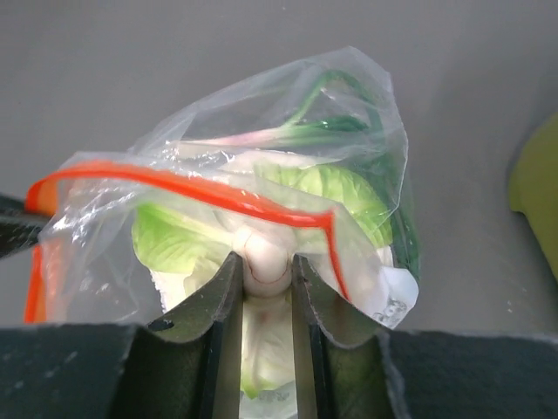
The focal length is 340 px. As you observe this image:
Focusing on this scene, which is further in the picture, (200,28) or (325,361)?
(200,28)

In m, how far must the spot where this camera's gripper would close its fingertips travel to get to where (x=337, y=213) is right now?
0.036

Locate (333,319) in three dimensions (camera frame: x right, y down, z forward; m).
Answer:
(0.013, 0.025, 0.079)

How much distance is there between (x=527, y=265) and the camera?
251 millimetres

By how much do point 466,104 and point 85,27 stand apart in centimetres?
37.4

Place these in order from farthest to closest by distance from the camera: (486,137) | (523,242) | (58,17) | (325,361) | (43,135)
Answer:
(58,17) > (43,135) > (486,137) > (523,242) > (325,361)

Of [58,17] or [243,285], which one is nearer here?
[243,285]

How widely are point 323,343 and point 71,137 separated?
13.10 inches

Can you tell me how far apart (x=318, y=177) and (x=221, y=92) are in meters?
0.184

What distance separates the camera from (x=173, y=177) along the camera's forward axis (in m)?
0.140

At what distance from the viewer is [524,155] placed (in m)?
0.240

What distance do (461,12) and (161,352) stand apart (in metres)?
0.382

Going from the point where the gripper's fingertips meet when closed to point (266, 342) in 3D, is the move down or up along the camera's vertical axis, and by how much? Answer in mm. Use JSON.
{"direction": "down", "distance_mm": 36}

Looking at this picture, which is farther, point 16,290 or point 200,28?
point 200,28

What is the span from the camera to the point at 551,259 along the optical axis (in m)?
0.225

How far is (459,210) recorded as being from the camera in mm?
266

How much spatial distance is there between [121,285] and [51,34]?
0.899 ft

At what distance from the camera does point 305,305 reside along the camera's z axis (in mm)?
95

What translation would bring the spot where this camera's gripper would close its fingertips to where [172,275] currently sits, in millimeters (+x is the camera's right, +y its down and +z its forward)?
(-45, 8, 5)

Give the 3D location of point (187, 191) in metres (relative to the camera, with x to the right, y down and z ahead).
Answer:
(-0.036, -0.008, 0.136)

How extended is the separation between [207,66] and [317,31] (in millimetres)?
108

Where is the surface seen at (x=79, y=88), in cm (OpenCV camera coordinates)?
(-19.3, -12.0, 32.7)

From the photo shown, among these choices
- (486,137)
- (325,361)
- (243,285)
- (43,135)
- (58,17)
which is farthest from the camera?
(58,17)

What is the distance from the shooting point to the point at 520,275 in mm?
250

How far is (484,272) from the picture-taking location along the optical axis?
253 mm

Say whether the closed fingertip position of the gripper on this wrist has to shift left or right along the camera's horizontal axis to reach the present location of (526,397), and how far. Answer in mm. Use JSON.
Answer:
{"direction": "right", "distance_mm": 26}

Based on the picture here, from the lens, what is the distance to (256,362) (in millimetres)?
147
